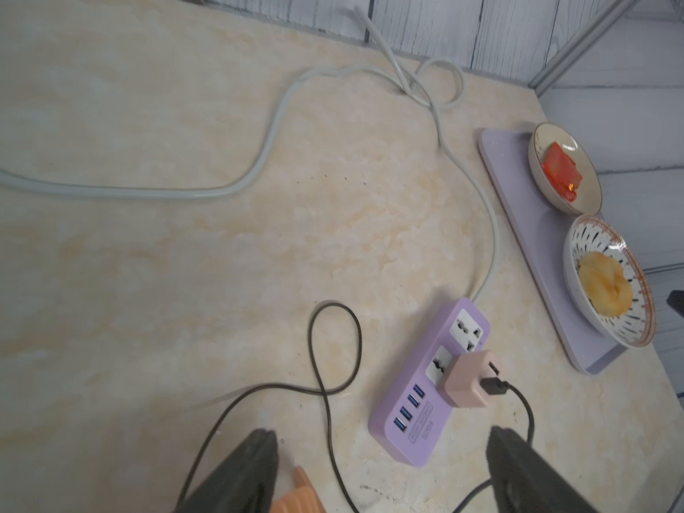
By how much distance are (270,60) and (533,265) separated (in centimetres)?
42.5

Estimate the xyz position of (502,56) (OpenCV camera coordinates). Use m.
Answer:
(0.304, -0.354, 0.529)

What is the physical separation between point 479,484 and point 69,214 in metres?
0.403

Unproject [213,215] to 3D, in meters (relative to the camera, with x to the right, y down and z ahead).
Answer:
(-0.109, -0.032, 0.262)

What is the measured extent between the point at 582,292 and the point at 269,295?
0.404 metres

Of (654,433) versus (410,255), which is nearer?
(410,255)

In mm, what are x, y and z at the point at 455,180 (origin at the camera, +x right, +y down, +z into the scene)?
(163, -102, 406)

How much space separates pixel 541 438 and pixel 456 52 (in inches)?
21.90

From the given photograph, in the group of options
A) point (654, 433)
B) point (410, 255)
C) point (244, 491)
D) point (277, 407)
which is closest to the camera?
point (244, 491)

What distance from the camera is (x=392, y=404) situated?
245mm

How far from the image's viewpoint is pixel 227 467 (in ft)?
0.250

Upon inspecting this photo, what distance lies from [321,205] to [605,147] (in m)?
0.602

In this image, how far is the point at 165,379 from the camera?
8.34 inches

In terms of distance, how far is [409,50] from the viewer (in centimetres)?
45.6

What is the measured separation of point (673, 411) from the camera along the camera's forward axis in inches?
16.94

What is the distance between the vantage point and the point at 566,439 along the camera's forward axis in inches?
12.79

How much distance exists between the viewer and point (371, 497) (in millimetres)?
230

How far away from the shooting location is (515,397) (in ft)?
1.041

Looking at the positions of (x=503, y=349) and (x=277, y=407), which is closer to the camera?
(x=277, y=407)

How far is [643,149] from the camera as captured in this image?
485 mm

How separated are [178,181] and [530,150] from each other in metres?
0.515

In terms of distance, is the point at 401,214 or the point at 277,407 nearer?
the point at 277,407

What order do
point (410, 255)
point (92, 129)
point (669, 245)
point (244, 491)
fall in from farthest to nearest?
point (669, 245)
point (410, 255)
point (92, 129)
point (244, 491)
